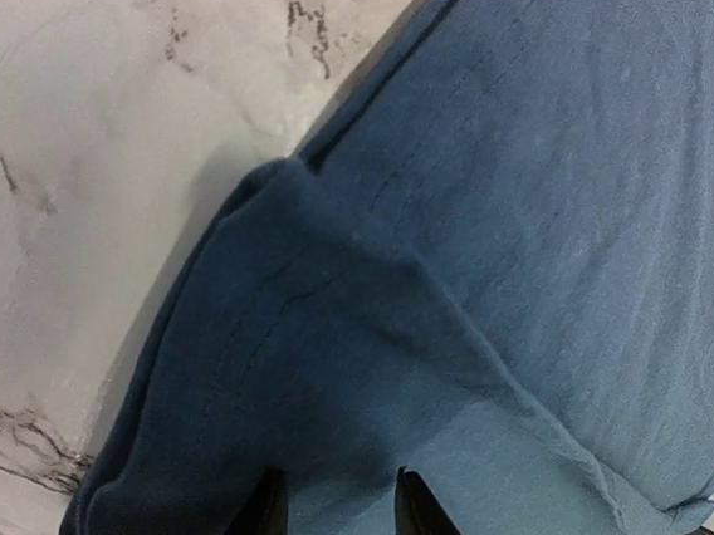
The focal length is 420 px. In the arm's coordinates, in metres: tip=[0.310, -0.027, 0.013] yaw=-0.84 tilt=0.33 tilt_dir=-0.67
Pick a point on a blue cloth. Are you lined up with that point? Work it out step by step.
Blue cloth: at (475, 298)
Where the gripper would land: (334, 477)
Offset right in the picture ≈ 0.036 m
Offset up in the picture ≈ 0.043 m
Picture right, in the arm's axes = (cos(yaw), sin(yaw)) = (cos(-0.84), sin(-0.84)) = (0.667, -0.745)
Picture up, in the arm's axes = (-sin(yaw), cos(yaw)) = (0.745, 0.667)
Move = offset right × picture right + offset up × picture up = 0.036 × (0.667, -0.745) + 0.043 × (0.745, 0.667) = (0.056, 0.002) m
Goal = tip + move = (0.310, -0.027) + (0.056, 0.002) = (0.366, -0.025) m
Length of the move = √(0.056² + 0.002²) = 0.056 m
Lined up (within 0.02 m)? 0.056 ≥ 0.02, so no
